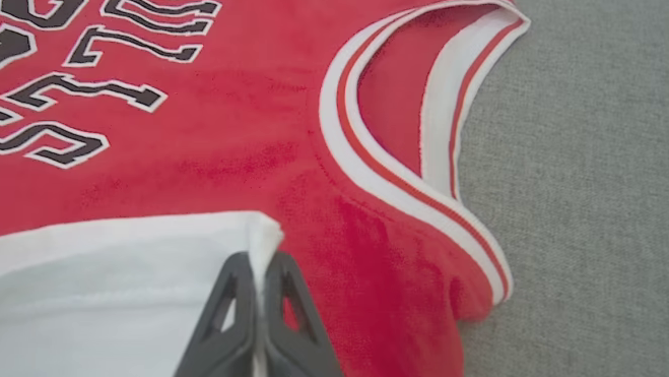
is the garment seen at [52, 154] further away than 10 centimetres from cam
yes
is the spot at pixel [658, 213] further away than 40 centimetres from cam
no
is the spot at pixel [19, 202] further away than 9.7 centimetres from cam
yes
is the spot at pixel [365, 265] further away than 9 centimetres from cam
yes
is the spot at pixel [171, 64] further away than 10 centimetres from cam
yes
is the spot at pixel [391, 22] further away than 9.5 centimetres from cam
yes
